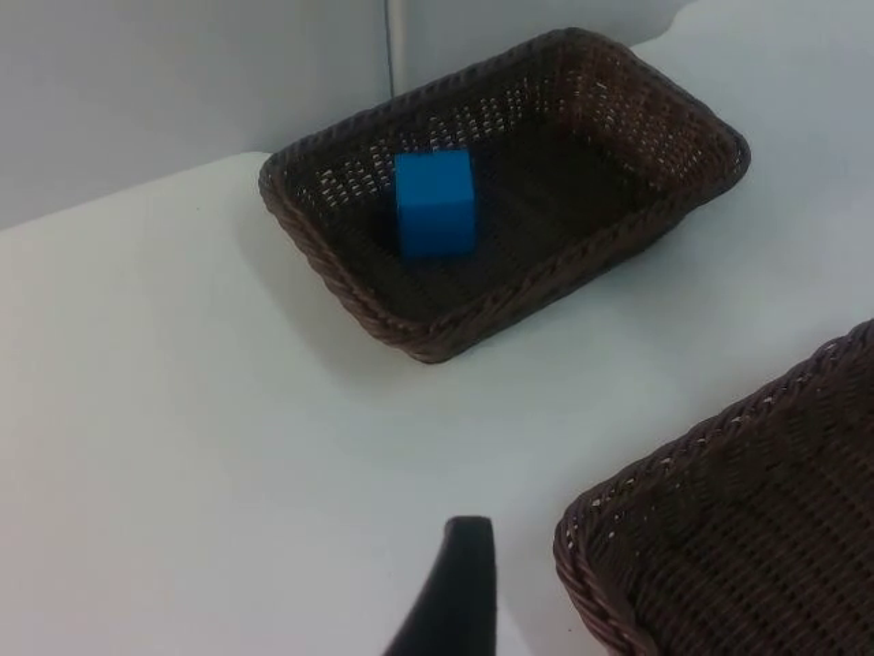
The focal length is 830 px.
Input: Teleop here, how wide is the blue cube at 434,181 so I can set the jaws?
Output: 4.8 cm.
